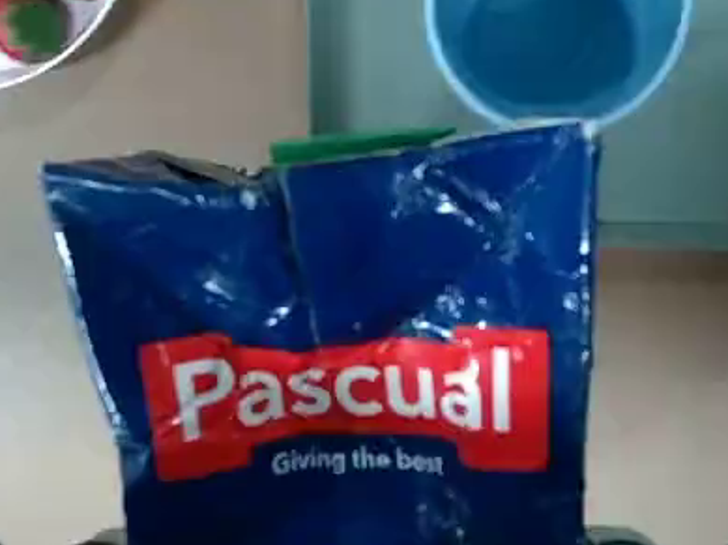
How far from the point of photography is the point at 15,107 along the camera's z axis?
0.364m

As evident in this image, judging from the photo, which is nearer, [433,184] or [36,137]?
[433,184]

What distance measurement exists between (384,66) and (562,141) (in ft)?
0.853

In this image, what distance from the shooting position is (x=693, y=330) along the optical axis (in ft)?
1.094

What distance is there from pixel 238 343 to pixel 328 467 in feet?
0.060

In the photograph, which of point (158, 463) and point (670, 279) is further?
point (670, 279)

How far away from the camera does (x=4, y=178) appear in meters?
0.374

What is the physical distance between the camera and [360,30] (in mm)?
322

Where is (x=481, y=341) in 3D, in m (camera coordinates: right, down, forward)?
(0.013, 0.008, 0.082)

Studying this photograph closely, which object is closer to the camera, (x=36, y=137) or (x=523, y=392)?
(x=523, y=392)

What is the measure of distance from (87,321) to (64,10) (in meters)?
0.298

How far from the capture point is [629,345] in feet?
1.116

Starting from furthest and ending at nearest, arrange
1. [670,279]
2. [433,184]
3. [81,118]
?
1. [81,118]
2. [670,279]
3. [433,184]

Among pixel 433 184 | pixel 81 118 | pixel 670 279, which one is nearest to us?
pixel 433 184

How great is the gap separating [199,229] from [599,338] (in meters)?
0.292

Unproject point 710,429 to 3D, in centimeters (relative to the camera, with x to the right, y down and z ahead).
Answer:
(16.9, 7.7, 34.3)

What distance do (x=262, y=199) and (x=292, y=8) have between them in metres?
0.274

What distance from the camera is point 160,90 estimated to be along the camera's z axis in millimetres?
350

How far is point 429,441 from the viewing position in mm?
86

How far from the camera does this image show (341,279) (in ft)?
0.269

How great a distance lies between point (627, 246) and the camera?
31.6 centimetres

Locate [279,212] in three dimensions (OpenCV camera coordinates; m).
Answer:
(-0.009, -0.007, 0.082)
